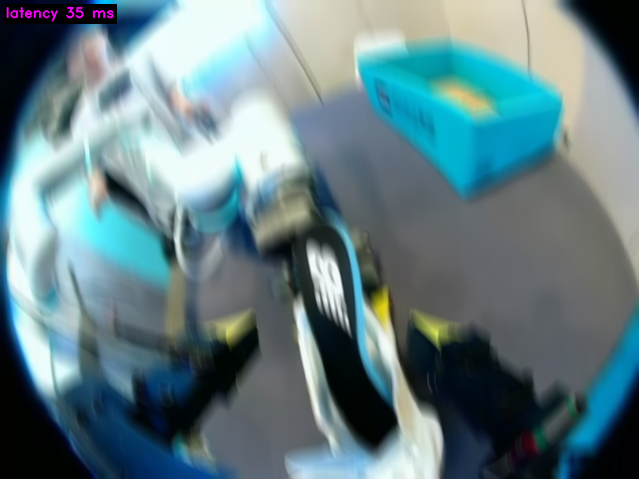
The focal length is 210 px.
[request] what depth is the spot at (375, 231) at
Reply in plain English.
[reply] Estimated at 12.3 inches.
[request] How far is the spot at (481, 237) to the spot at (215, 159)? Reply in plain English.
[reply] Somewhere around 15.4 inches.
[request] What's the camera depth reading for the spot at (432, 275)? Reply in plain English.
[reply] Roughly 9.9 inches.
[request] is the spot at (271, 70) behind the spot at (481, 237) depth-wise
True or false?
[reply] true
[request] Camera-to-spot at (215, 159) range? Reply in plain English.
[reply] Around 9.7 inches.
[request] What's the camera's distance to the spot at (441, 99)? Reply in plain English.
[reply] Roughly 7.6 inches.
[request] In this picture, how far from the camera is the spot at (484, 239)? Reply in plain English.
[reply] About 9.4 inches.
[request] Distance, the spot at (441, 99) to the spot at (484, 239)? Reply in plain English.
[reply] About 7.8 inches.
